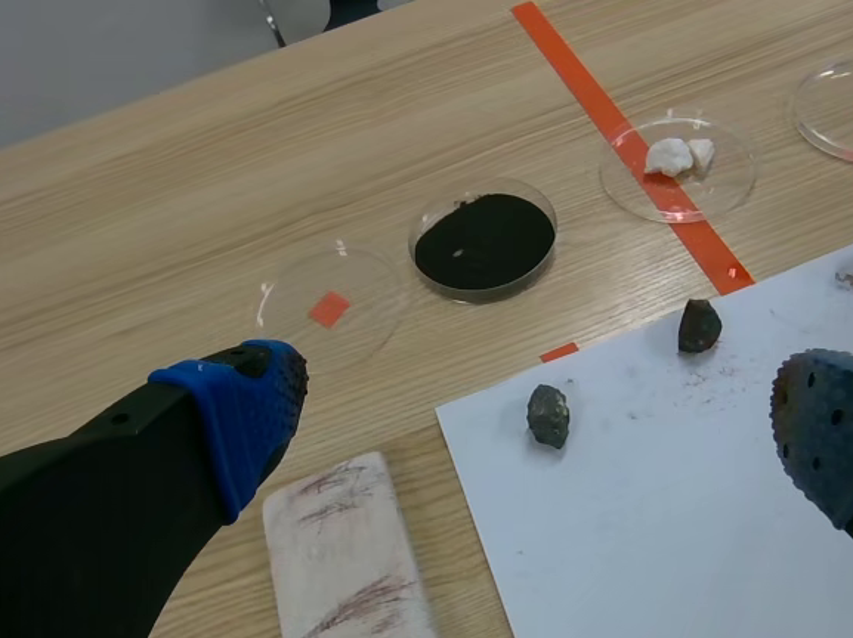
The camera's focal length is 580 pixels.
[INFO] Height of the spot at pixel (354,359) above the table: 0 cm
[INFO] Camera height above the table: 26 cm
